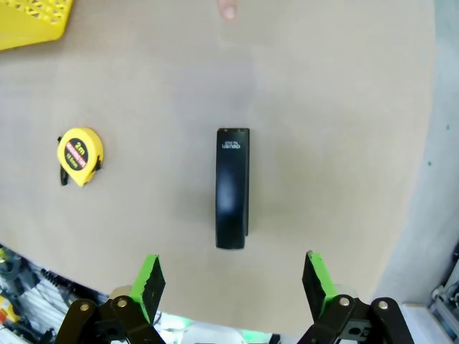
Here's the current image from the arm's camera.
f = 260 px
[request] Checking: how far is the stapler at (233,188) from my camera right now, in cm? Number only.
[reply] 23.8
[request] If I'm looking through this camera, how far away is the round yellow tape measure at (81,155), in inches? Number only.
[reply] 10.6
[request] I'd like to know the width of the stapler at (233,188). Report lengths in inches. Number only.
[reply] 1.2
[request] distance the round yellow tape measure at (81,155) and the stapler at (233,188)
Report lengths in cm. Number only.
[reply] 18.3
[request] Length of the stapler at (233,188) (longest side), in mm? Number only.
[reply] 114
